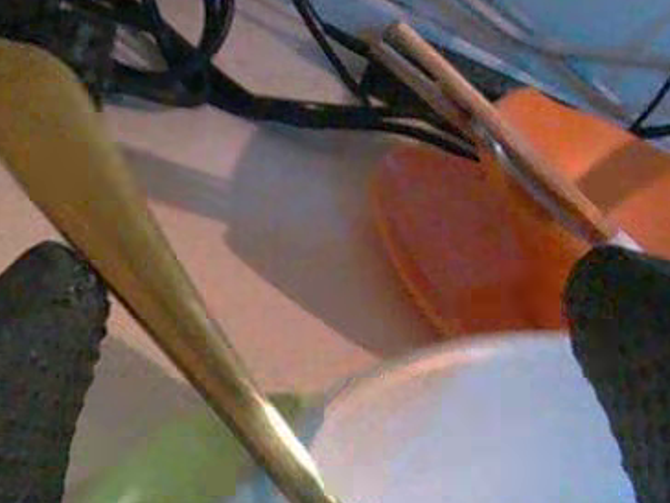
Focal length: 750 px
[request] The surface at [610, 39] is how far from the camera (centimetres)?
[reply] 43.5 cm
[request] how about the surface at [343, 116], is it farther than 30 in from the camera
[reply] no
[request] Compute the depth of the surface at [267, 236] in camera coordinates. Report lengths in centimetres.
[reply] 28.2 cm
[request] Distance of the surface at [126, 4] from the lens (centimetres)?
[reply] 34.8 cm
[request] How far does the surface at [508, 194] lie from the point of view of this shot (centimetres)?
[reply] 23.0 cm
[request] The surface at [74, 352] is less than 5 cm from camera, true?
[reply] no
